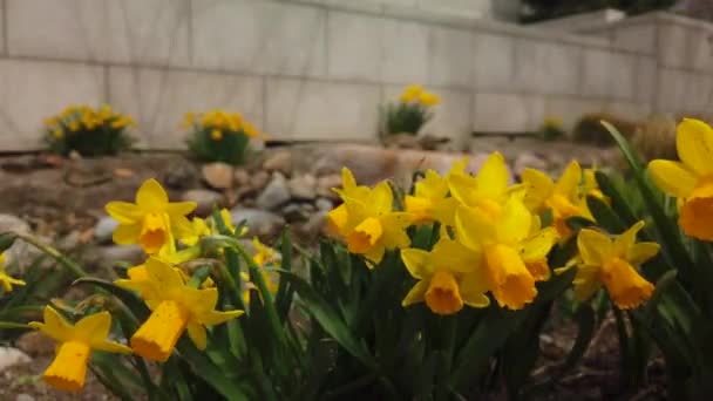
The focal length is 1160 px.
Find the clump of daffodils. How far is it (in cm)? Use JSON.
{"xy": [489, 237], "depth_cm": 67.8}
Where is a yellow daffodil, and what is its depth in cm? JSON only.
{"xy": [172, 311], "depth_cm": 66.1}
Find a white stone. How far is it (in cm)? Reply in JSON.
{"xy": [180, 97], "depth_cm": 267.4}
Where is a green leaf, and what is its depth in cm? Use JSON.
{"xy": [327, 318], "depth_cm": 73.2}
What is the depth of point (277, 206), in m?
2.263
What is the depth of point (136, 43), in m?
2.579
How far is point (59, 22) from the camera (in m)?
2.412
